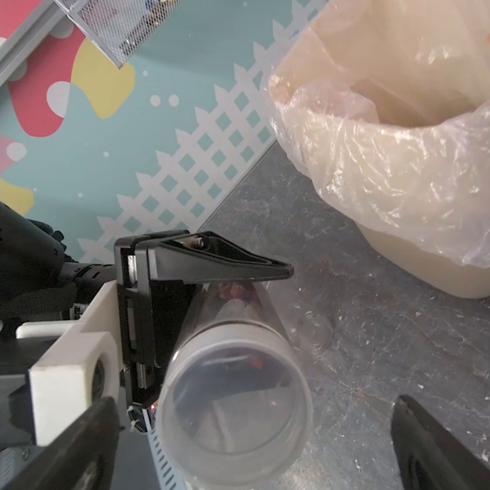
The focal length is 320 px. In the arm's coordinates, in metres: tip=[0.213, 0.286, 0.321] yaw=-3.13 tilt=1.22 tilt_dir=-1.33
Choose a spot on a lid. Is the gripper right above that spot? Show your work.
Lid: pixel (235, 408)
Spot straight below the gripper: (288, 434)
Error right in the picture ~ -0.014 m
Error up in the picture ~ 0.007 m
Picture right, in the arm's axes = (cos(yaw), sin(yaw)) = (cos(-3.13), sin(-3.13)) = (-1.000, -0.012)
Picture up, in the arm's axes = (-sin(yaw), cos(yaw)) = (0.012, -1.000)
Move = error right * picture right + error up * picture up = -0.014 * (-1.000, -0.012) + 0.007 * (0.012, -1.000) = (0.014, -0.007) m
Goal = tip + move = (0.213, 0.286) + (0.014, -0.007) = (0.227, 0.279) m
Distance to move = sqrt(0.014**2 + (-0.007)**2) = 0.016 m
Lined up (within 0.02 m)? 0.016 < 0.02, so yes
